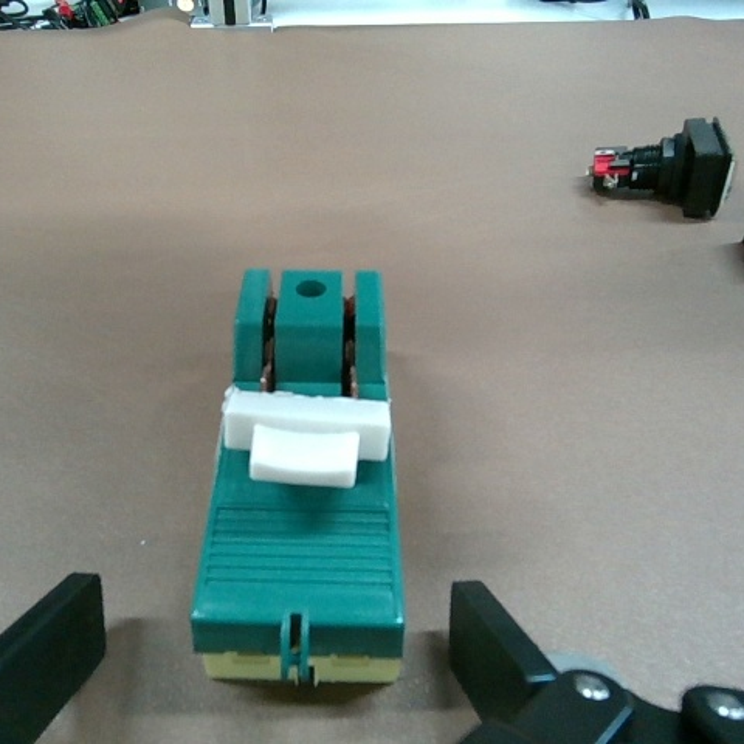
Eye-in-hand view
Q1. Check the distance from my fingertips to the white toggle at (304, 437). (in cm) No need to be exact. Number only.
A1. 6

